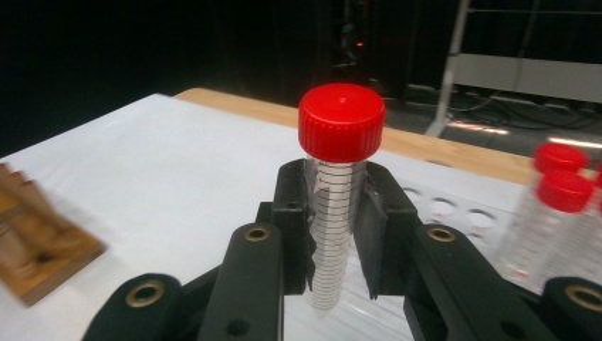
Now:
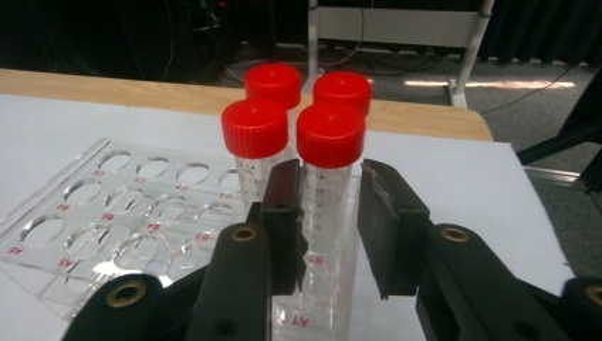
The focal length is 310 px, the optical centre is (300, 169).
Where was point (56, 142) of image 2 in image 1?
[276, 156]
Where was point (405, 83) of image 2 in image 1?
[549, 139]
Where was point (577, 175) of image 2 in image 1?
out of view
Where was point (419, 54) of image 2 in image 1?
[571, 109]
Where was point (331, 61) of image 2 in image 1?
[462, 107]
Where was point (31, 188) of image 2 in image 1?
[268, 188]
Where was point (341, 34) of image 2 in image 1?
[480, 82]
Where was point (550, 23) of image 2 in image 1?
out of view
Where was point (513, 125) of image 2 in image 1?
out of view
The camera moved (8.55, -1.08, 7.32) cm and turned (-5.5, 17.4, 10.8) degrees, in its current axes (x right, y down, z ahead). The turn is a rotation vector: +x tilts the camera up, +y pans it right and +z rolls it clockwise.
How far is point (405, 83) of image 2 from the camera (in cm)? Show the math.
Same point in image 1: (549, 139)
Lens distortion: small
Without the rotation = (549, 139) rotated by (5.5, -17.4, -10.8) degrees = (414, 84)
Shift in x = 414 - 405 = 9 px, too small to triangulate
Depth by eye ≈ 168.5 cm
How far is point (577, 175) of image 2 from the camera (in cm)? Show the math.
Same point in image 1: out of view, so can't triangulate
Depth by eye ≈ 113.5 cm
